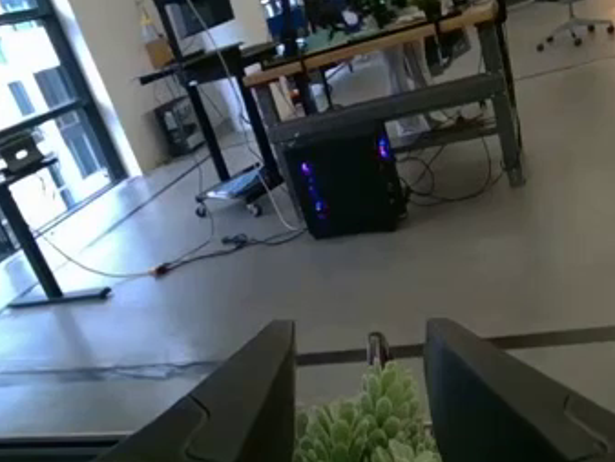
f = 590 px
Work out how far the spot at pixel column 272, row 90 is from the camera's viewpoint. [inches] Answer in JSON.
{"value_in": 134.9}

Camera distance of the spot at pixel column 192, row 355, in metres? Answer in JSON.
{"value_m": 2.466}

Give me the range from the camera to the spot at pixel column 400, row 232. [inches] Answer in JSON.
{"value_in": 117.8}

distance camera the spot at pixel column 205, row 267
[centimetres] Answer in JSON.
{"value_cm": 335.0}

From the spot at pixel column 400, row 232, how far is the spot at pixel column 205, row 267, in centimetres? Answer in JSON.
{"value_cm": 112.5}

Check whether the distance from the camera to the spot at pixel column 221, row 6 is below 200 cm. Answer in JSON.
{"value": false}

